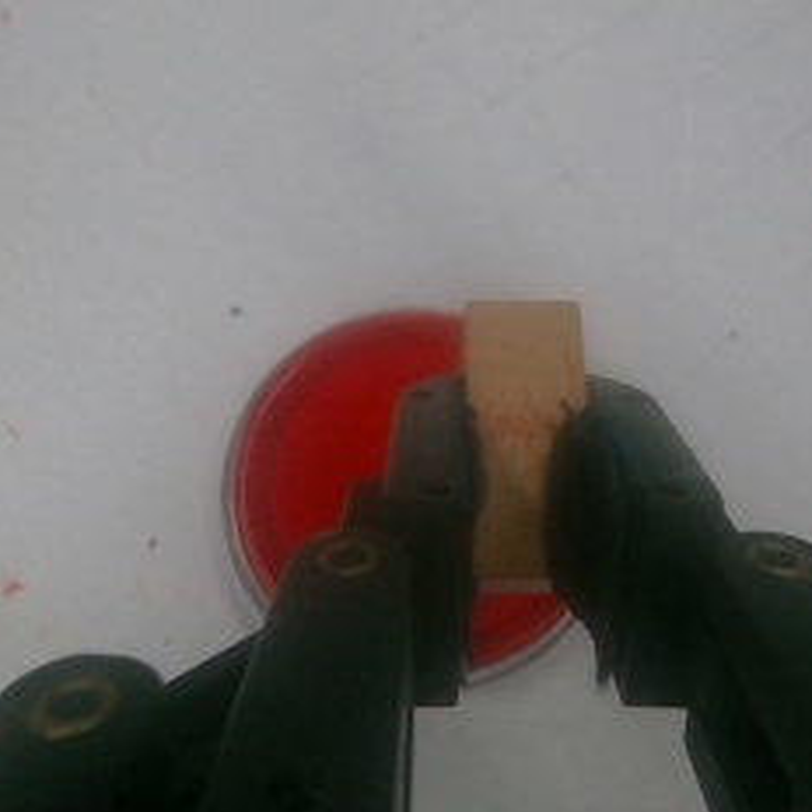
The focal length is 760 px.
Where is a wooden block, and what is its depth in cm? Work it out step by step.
Pixel: (523, 337)
Edges: (526, 302), (526, 586)
Span in pixels = 586 - 302 = 284 px
Real span ≈ 3.8 cm
Distance from the camera = focal length * real span / span in pixels = 760 * 3.8 / 284 = 10.2 cm
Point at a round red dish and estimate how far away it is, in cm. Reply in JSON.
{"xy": [316, 428], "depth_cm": 15.7}
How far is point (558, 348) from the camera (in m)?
0.102
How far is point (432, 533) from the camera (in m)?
0.078
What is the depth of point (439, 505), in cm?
7.9
